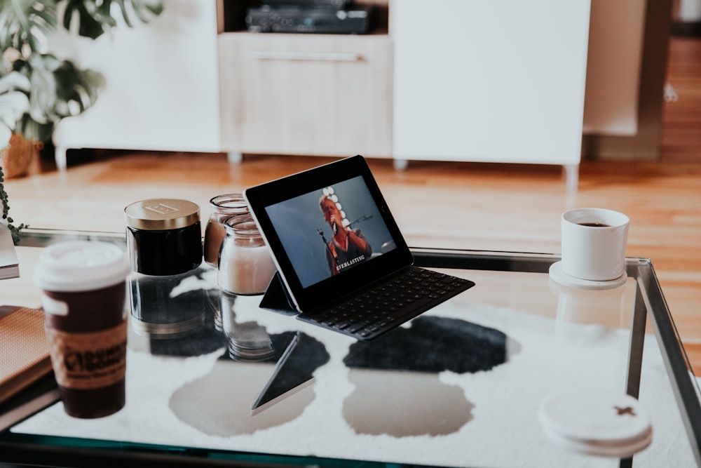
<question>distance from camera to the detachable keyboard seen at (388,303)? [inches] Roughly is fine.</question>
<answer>60in</answer>
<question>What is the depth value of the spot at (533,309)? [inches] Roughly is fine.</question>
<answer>62in</answer>
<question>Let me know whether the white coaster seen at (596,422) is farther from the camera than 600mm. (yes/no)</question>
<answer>yes</answer>
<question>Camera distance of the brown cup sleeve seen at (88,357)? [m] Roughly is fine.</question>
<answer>1.27m</answer>
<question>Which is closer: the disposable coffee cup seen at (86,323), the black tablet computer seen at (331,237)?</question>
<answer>the disposable coffee cup</answer>
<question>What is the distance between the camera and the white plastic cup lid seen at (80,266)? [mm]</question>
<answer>1214mm</answer>
